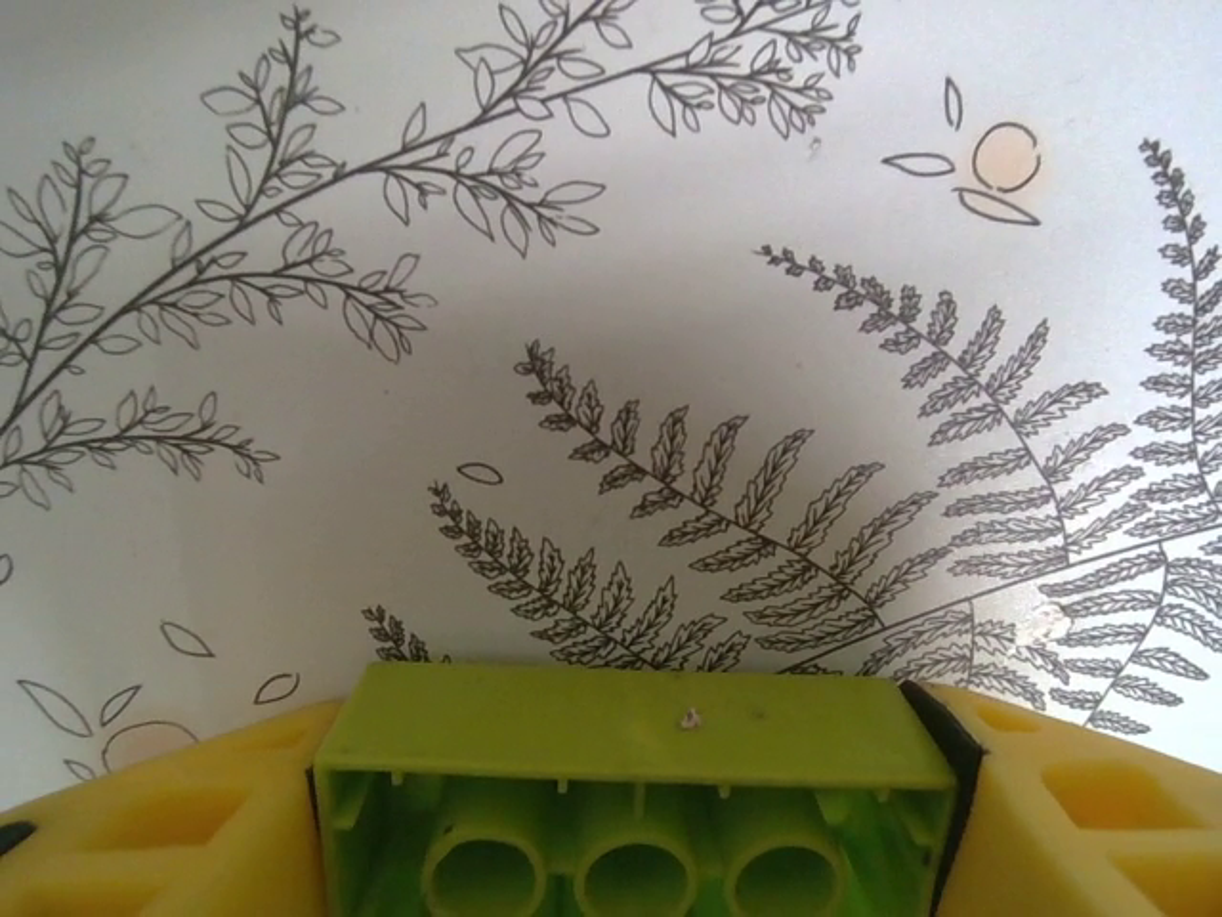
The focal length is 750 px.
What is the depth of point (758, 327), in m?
0.084
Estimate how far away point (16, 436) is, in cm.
8.4
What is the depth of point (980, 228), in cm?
8.2
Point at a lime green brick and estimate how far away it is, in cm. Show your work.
Location: (489, 791)
Opposite edges: (317, 789), (953, 789)
Span in pixels = 953 - 317 = 636 px
Physical span ≈ 6.6 cm
Depth = focal length × physical span / span in pixels = 750 × 6.6 / 636 = 7.8 cm
